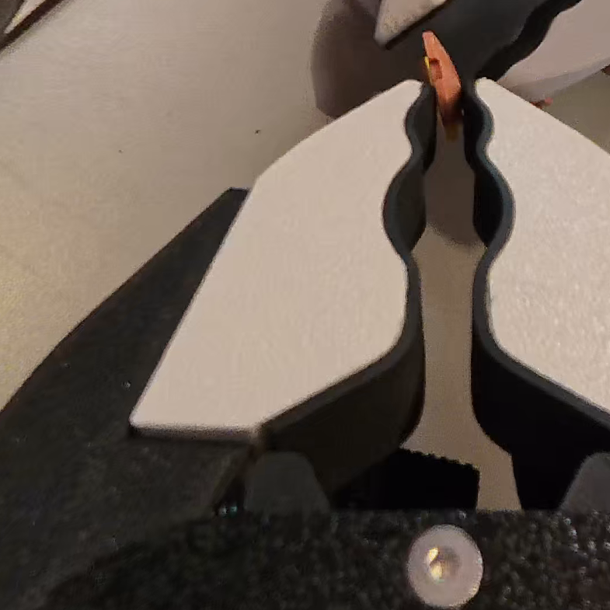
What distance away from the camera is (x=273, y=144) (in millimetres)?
178

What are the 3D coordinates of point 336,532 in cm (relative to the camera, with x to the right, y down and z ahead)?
(0.4, 1.7, 5.8)

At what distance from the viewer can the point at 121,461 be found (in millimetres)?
71

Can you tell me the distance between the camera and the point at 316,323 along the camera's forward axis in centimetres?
7.8

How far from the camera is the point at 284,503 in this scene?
0.210ft

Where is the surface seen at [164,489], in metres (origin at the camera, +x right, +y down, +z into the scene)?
(-0.012, 0.015, 0.068)

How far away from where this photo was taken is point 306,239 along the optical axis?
88 millimetres

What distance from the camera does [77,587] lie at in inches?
2.37

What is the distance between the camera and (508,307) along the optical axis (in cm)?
7.5

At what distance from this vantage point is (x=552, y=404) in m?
0.066

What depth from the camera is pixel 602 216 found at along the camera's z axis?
3.23 inches
